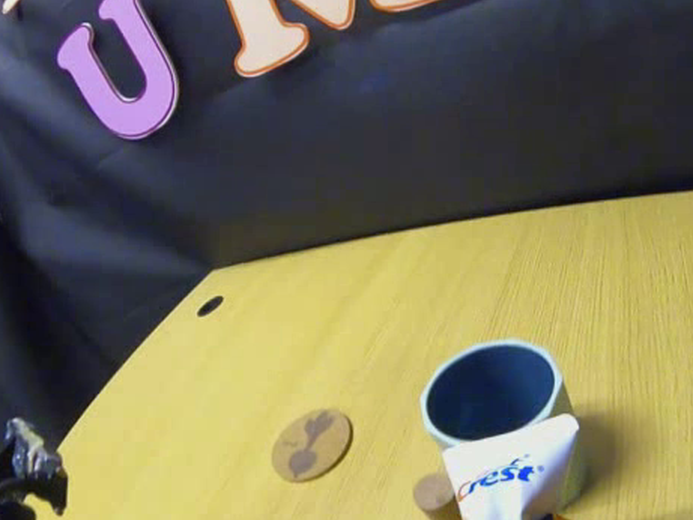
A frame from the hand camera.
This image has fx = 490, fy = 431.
**Question:** distance between the spot at column 394, row 269 and the black cloth wall at column 448, row 114?
(A) 503 millimeters
(B) 105 millimeters
(C) 230 millimeters
**Answer:** (C) 230 millimeters

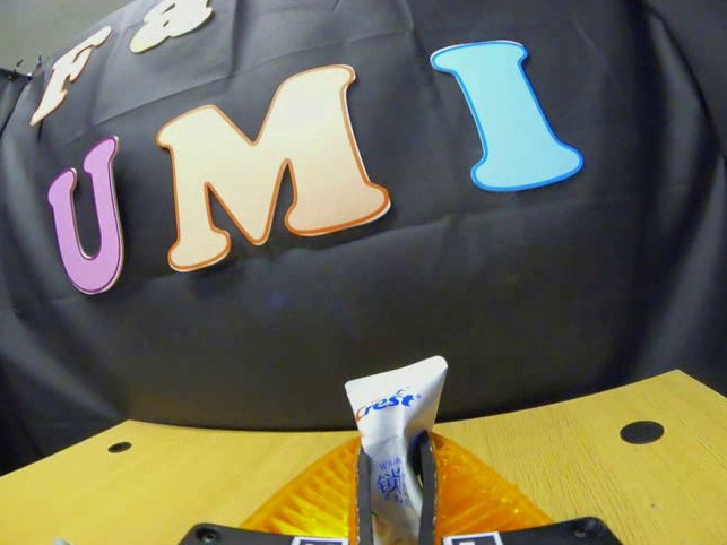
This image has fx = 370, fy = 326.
**Question:** distance between the toothpaste tube at column 397, row 466 and the spot at column 218, row 288?
(A) 502 millimeters
(B) 215 millimeters
(C) 329 millimeters
**Answer:** (A) 502 millimeters

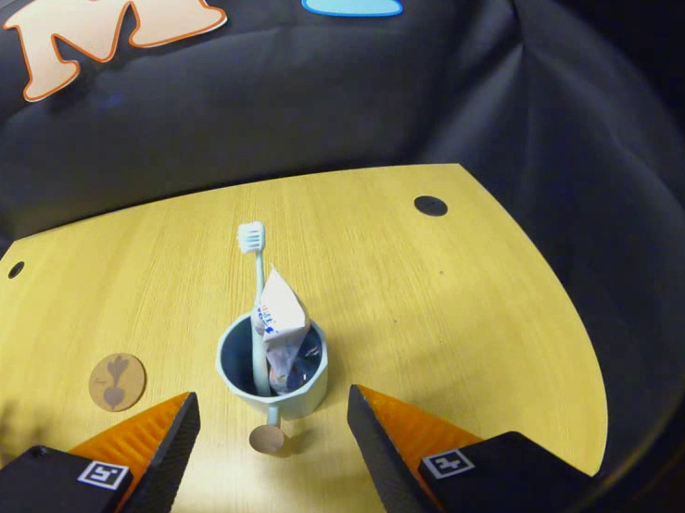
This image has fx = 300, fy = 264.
**Question:** distance between the pale green cup at column 285, row 403 and the spot at column 287, row 120?
(A) 470 millimeters
(B) 821 millimeters
**Answer:** (A) 470 millimeters

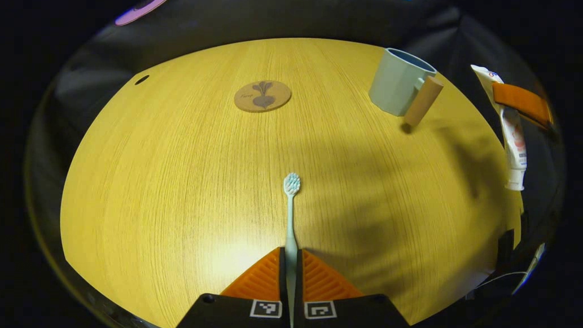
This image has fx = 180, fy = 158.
**Question:** distance between the round cork coaster at column 262, row 96 and the spot at column 364, row 223?
(A) 339 millimeters
(B) 236 millimeters
(C) 488 millimeters
(D) 164 millimeters
**Answer:** (B) 236 millimeters

